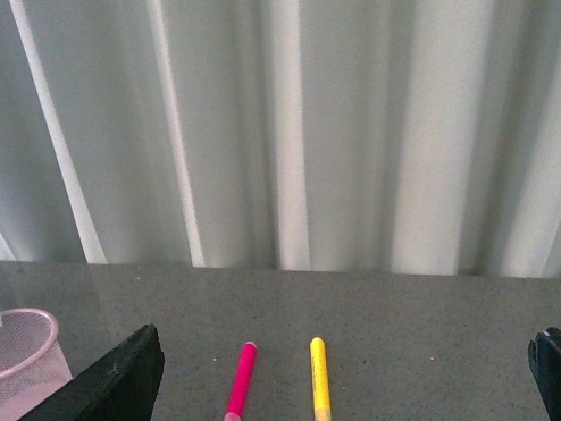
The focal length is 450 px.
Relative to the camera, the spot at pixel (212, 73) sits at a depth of 54.7cm.
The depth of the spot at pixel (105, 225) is 66.2cm.
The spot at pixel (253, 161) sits 62.0cm from the camera.
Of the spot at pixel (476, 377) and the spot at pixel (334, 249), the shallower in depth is the spot at pixel (476, 377).
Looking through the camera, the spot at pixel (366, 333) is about 51.9cm away.
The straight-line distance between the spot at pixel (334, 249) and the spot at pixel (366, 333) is 14.8cm.
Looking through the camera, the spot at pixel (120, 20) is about 55.4cm away.
